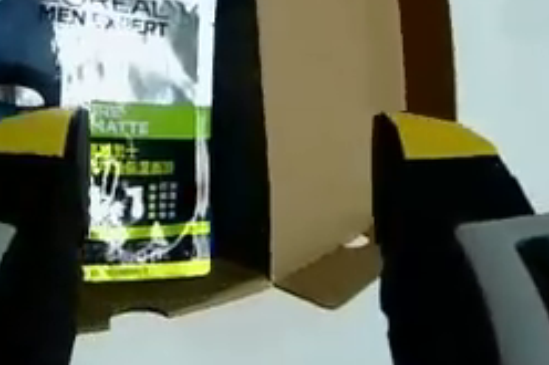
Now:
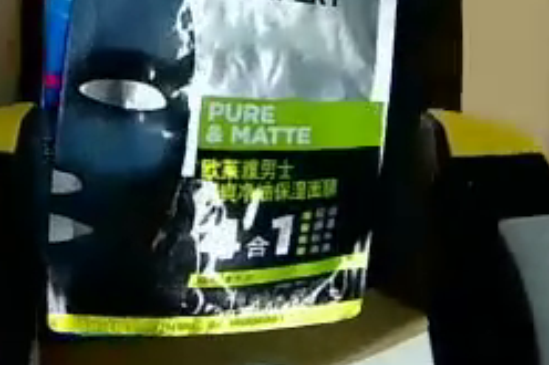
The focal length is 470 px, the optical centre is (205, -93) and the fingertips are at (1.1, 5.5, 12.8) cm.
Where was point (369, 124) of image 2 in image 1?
[195, 121]
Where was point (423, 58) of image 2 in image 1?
[236, 73]
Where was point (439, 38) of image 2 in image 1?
[246, 59]
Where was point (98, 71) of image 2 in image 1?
out of view
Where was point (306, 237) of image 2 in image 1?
[155, 205]
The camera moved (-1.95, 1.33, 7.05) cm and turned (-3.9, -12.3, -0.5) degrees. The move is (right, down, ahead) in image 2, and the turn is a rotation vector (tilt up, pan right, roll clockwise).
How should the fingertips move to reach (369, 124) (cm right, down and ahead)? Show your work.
Match in image 1: (195, 121)
Lens distortion: too large to triangulate
Estimated depth ≈ 15.8 cm
Right of the camera ≈ 6.2 cm
Down from the camera ≈ 8.3 cm
Offset = (right, down, depth) − fingertips = (6.2, 8.3, 15.8) − (1.1, 5.5, 12.8) = (5.1, 2.8, 3.0) cm
Is that point where the fingertips would close? no
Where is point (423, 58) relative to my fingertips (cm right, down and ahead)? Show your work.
Match in image 1: (236, 73)
Lens distortion: too large to triangulate
Estimated depth ≈ 16.4 cm
Right of the camera ≈ 8.6 cm
Down from the camera ≈ 6.0 cm
Offset = (right, down, depth) − fingertips = (8.6, 6.0, 16.4) − (1.1, 5.5, 12.8) = (7.5, 0.5, 3.6) cm
Is that point where the fingertips would close? no
